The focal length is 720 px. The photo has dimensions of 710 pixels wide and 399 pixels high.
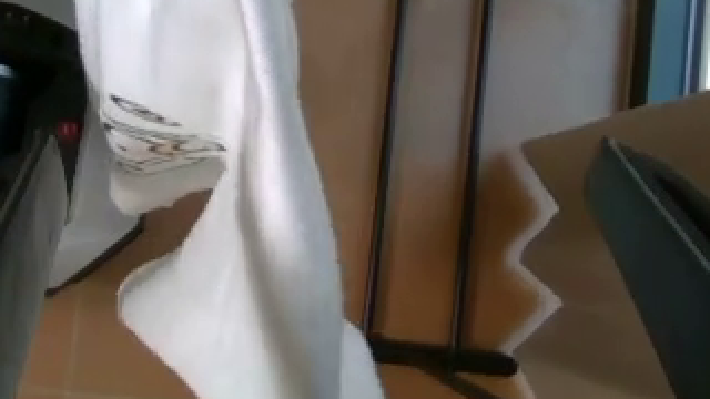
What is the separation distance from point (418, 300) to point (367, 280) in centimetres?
10.4

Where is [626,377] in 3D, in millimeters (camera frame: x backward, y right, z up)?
(-1065, 382, -253)

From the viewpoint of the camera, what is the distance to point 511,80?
1369 mm

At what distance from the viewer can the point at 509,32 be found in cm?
136.7

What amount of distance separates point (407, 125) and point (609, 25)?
43.7 cm

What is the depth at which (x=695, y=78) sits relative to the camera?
1361 mm

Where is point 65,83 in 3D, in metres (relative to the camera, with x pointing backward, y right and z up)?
(-0.926, -0.389, 0.157)

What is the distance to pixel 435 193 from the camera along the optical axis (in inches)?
52.90

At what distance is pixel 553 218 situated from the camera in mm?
1367

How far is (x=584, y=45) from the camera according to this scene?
55.12 inches

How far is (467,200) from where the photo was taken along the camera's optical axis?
135.4 centimetres

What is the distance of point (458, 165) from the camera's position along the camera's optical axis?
4.436ft

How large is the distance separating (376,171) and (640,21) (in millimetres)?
575

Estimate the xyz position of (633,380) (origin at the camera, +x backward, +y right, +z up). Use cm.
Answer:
(-104.5, 38.4, -25.2)

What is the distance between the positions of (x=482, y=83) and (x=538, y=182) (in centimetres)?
21.4

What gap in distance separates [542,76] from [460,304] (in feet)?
1.484

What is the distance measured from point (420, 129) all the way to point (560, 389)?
50.4cm

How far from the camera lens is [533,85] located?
1379mm
